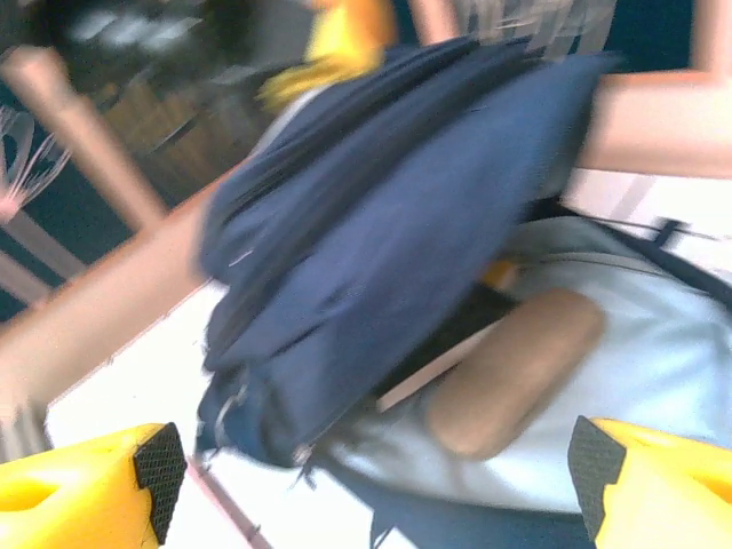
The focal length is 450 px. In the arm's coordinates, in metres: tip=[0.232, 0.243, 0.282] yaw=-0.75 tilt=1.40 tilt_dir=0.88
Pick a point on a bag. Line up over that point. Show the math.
Bag: pixel (347, 240)
Where the gripper would land: below the image
Gap right in the image ~ -0.016 m
Gap up in the image ~ 0.111 m
Image right, in the arm's axes = (cos(yaw), sin(yaw)) = (cos(-0.75), sin(-0.75)) = (0.732, -0.682)
Image up, in the arm's axes = (-sin(yaw), cos(yaw)) = (0.682, 0.732)
Move = gap right * image right + gap up * image up = -0.016 * (0.732, -0.682) + 0.111 * (0.682, 0.732) = (0.064, 0.092) m
Goal = tip + move = (0.232, 0.243) + (0.064, 0.092) = (0.296, 0.335) m
Distance to move = sqrt(0.064**2 + 0.092**2) = 0.112 m
Lined up already (within 0.02 m)? 0.112 >= 0.02, so no
